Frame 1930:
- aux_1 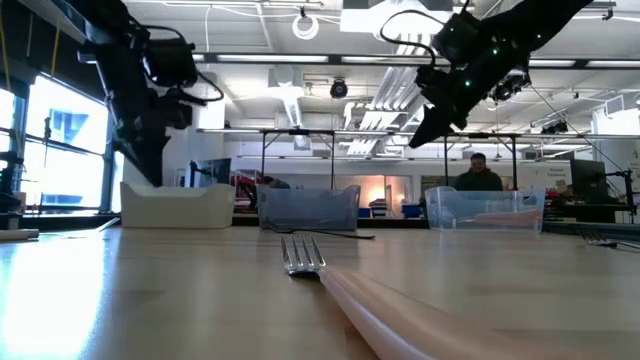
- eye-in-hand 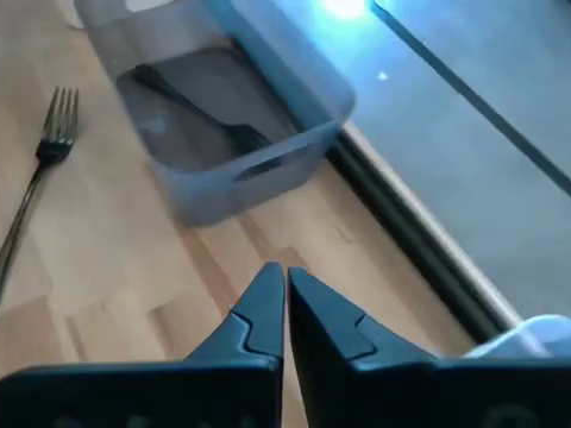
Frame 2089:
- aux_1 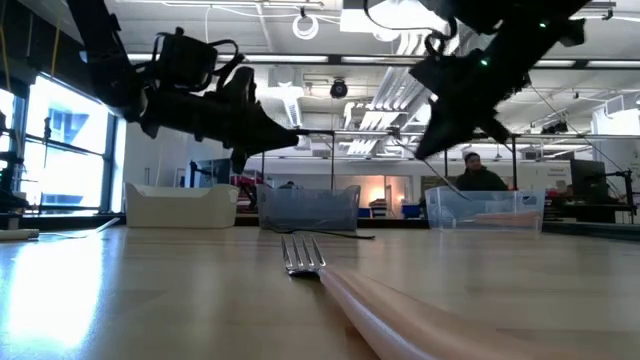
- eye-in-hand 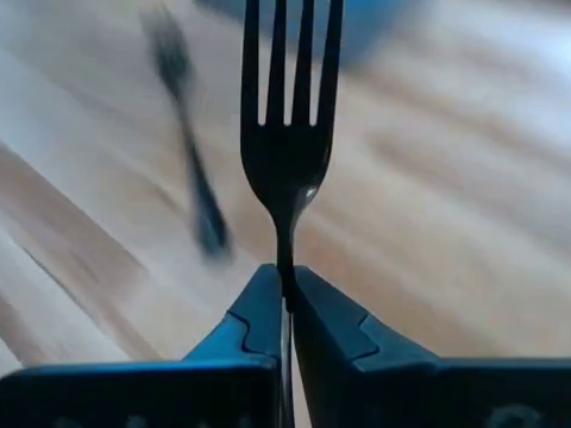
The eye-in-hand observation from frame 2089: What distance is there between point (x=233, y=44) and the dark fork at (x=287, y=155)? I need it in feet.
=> 0.7 feet
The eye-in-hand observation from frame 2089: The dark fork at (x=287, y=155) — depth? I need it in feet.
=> 0.3 feet
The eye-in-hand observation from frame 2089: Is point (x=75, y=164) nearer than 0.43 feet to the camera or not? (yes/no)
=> No
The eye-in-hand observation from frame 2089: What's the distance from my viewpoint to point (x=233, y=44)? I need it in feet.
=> 1.0 feet
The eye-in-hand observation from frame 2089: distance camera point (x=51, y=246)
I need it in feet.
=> 0.8 feet
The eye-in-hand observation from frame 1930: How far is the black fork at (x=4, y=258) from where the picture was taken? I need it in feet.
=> 0.8 feet
